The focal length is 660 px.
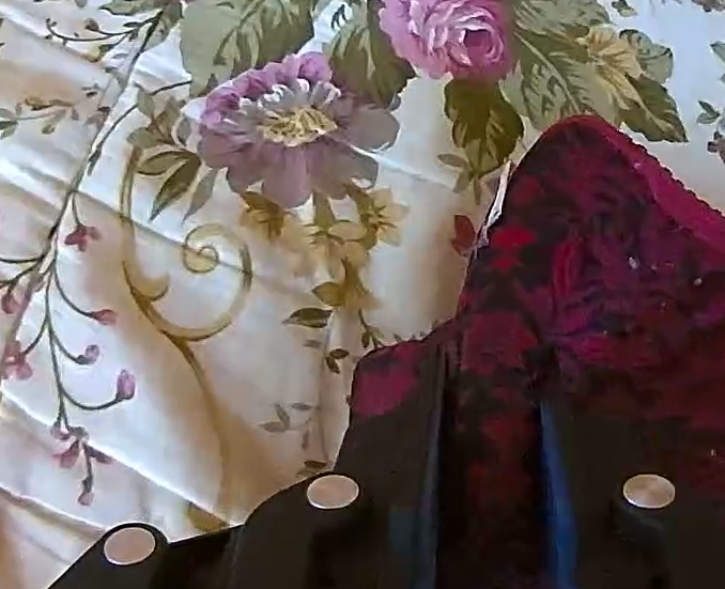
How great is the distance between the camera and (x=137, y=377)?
150mm

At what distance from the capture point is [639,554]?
7.2cm

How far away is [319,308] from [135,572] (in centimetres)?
10.4

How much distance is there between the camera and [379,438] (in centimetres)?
9.5

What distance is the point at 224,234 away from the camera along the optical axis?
0.172 metres

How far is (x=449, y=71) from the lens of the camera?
0.691 feet

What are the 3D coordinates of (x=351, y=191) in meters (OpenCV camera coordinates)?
(-0.003, -0.029, 0.187)

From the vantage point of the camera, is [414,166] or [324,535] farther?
[414,166]

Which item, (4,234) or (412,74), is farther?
(412,74)

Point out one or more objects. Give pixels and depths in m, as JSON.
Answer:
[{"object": "floral cream bedspread", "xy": [59, 90], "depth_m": 0.178}]

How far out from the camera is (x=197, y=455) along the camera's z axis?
14.6 cm

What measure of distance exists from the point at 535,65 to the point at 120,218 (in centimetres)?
14.8

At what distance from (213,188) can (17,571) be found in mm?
110

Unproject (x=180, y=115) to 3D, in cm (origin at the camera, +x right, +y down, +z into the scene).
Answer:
(-5.4, -5.0, 18.4)

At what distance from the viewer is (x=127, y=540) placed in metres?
0.076

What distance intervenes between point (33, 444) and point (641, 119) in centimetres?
21.7

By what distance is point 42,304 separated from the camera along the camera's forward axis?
0.152m

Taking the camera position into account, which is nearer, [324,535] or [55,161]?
[324,535]
